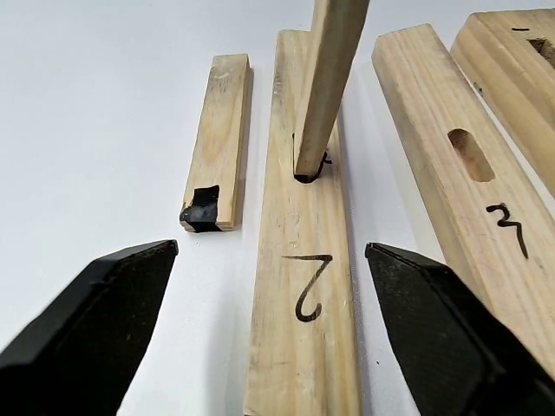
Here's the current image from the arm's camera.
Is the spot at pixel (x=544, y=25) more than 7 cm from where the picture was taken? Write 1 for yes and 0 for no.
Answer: 1
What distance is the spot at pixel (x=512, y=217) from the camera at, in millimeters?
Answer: Maybe 110 mm.
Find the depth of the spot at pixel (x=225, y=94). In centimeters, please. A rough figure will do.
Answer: Approximately 17 cm.
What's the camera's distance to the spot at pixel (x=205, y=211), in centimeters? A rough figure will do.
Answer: It's about 13 cm away.
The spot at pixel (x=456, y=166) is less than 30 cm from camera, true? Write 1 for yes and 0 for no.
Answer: 1
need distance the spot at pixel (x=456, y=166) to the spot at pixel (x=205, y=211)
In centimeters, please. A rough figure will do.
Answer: Somewhere around 12 cm.
